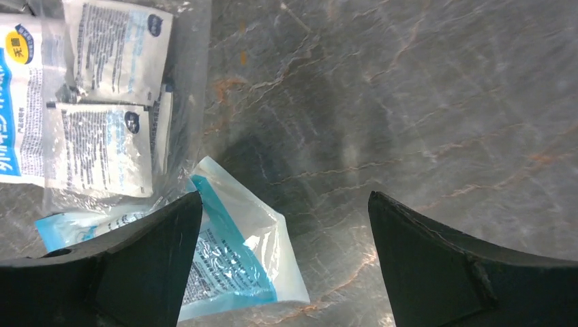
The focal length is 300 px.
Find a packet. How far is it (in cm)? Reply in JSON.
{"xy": [119, 30], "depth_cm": 14.5}
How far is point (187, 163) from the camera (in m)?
0.178
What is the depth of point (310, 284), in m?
0.188
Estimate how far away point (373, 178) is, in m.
0.172
